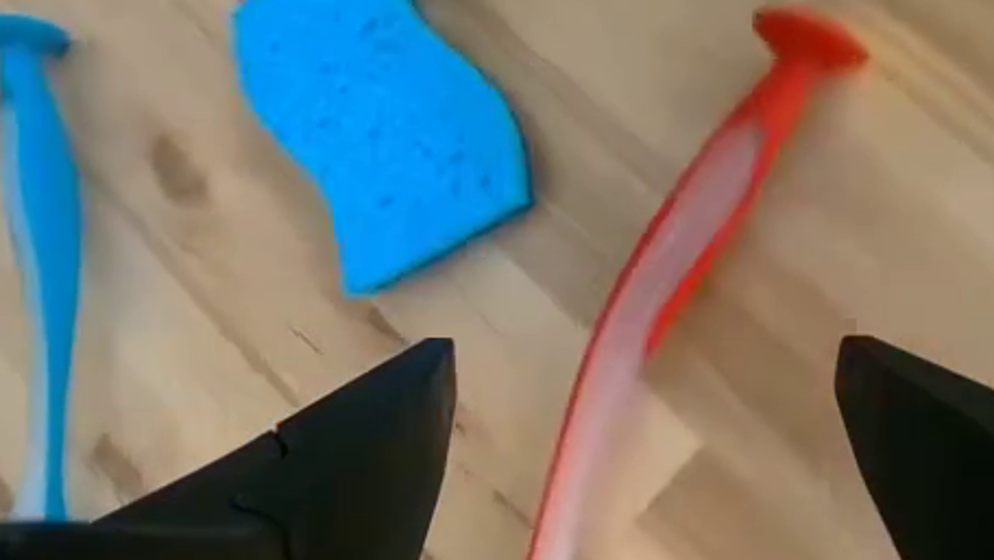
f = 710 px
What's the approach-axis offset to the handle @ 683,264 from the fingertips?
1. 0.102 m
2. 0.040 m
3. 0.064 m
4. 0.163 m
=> 3
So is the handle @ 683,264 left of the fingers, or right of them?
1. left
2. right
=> 2
